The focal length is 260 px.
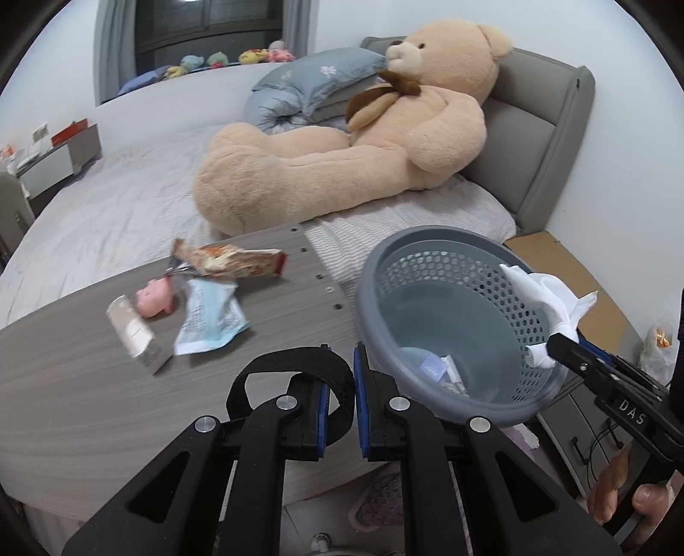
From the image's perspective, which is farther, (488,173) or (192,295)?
(488,173)

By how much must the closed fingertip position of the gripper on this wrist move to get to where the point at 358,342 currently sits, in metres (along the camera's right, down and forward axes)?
(0.014, 0.017, 0.109)

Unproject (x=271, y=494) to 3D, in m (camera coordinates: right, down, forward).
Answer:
(-0.016, 0.045, 0.043)

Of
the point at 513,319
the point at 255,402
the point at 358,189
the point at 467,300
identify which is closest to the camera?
the point at 255,402

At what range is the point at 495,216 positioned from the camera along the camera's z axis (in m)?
0.682

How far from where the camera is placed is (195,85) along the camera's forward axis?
41.16 inches

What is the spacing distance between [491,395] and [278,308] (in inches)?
13.03

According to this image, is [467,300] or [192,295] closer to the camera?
[192,295]

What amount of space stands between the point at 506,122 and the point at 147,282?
3.407 feet

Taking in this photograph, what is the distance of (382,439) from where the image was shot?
6.5cm

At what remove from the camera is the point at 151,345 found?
0.175 m

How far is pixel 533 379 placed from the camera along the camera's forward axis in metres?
0.238

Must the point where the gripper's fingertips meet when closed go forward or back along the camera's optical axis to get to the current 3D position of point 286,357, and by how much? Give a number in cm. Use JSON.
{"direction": "back", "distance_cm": 3.2}

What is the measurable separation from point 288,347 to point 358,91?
1115 mm

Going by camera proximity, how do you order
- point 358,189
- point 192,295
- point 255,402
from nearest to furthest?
point 255,402, point 192,295, point 358,189

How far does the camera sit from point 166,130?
1147 mm

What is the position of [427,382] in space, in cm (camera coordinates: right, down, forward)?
(6.5, 7.3, 18.4)

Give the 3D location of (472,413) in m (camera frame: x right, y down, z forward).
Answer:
(0.099, 0.097, 0.166)

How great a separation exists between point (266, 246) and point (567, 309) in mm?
337

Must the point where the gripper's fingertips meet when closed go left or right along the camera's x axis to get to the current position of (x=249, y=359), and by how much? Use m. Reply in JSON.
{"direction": "left", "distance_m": 0.082}

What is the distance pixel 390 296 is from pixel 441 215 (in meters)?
0.393

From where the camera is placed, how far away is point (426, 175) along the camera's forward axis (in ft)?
2.061

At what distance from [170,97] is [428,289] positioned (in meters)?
1.764

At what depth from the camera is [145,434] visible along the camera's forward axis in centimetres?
14.9

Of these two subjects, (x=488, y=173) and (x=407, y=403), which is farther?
(x=488, y=173)

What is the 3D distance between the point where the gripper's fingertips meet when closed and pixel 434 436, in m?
0.075

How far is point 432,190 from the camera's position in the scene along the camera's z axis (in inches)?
28.68
